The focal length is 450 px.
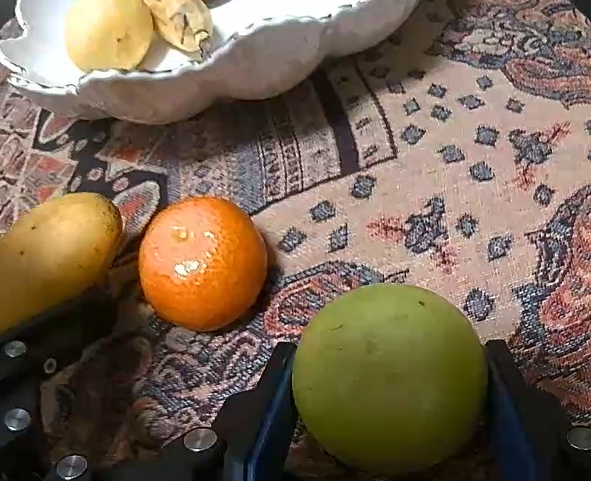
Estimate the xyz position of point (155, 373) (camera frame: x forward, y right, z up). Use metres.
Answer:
(0.161, -0.054, -0.049)

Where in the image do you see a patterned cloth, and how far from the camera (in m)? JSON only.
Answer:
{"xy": [531, 182], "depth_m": 0.157}

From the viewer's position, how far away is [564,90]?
0.575 ft

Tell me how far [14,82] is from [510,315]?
8.70 inches

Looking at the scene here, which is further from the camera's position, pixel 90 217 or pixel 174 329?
pixel 174 329

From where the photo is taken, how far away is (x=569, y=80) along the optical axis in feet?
0.584

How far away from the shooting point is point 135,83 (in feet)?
0.494

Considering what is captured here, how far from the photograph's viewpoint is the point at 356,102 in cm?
19.9

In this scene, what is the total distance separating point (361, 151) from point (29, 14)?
24.0 cm

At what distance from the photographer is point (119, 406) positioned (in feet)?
0.518

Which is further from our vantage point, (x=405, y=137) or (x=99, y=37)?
(x=99, y=37)

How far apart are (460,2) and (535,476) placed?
24.1 centimetres

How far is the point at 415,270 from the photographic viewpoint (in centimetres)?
15.4

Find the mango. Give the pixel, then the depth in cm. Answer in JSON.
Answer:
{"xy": [45, 267], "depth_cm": 13.7}

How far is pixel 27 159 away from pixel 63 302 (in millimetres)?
160

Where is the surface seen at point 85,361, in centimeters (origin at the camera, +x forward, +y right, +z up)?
(17.1, -8.9, -4.9)

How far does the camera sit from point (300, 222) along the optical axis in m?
0.176

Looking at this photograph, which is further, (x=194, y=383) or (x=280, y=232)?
(x=280, y=232)

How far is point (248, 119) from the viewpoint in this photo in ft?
0.698

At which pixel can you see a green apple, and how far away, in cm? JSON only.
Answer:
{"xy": [389, 389], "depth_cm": 8.3}
